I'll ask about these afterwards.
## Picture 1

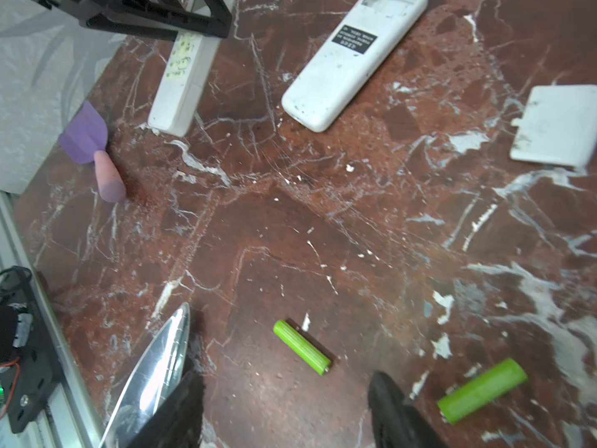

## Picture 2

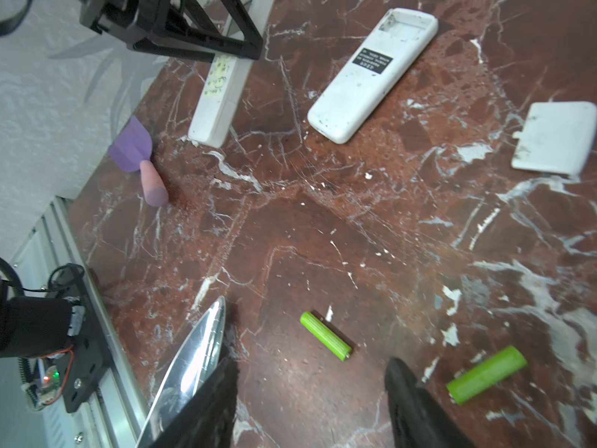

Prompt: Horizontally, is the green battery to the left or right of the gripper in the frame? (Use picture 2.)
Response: right

